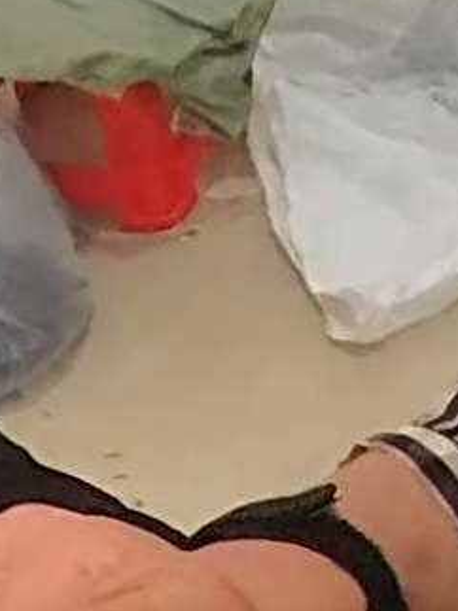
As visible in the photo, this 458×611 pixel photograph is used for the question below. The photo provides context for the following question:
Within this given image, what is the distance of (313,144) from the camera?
141.2 centimetres

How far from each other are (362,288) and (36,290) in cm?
34.3

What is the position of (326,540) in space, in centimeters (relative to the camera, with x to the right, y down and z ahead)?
(2.7, 6.4, 30.7)

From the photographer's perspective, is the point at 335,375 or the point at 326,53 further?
the point at 326,53

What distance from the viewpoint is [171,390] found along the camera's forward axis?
1.289 meters

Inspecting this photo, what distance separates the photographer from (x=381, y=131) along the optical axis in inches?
55.97

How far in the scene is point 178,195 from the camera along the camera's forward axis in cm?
140.9

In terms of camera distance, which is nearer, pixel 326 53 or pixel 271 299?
pixel 271 299

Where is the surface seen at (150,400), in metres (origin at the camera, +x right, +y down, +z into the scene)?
(-0.088, 0.106, 1.282)

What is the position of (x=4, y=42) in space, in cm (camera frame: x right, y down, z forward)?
(-22.5, -26.4, 118.7)

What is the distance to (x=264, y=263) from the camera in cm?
135.5

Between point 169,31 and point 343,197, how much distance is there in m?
0.285

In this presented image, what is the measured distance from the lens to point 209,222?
1.430 meters

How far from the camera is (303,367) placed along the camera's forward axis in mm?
1276

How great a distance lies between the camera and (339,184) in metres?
1.358

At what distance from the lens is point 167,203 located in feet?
4.630

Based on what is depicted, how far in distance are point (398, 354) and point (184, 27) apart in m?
0.418

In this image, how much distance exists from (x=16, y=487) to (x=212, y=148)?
2.836 ft

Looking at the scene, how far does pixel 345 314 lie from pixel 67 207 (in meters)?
0.362

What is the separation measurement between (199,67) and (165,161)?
0.142m
